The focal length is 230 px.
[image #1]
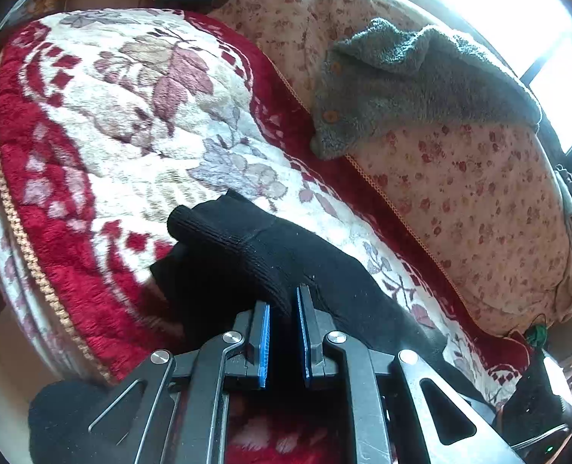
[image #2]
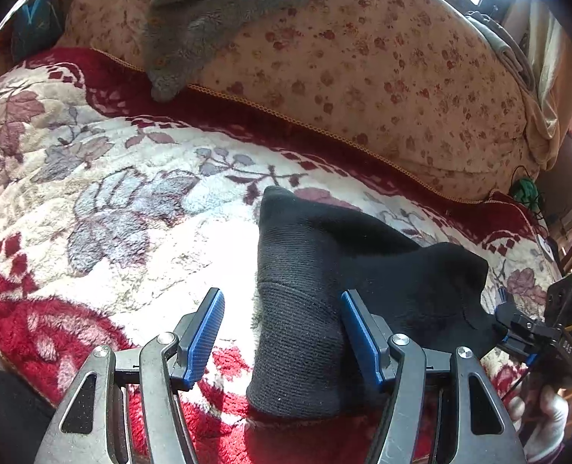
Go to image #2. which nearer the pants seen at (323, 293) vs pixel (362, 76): the pants seen at (323, 293)
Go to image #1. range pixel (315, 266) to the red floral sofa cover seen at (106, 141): 9.4 inches
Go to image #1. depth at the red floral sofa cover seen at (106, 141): 6.9 inches
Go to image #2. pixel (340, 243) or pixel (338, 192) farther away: pixel (338, 192)
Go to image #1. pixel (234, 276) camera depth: 4.8 inches
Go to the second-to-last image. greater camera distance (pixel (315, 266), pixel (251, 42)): pixel (251, 42)
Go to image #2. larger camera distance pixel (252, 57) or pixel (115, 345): pixel (252, 57)
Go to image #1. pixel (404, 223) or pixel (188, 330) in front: pixel (188, 330)
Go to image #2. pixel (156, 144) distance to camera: 10.4 inches
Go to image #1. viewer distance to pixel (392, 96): 14.9 inches
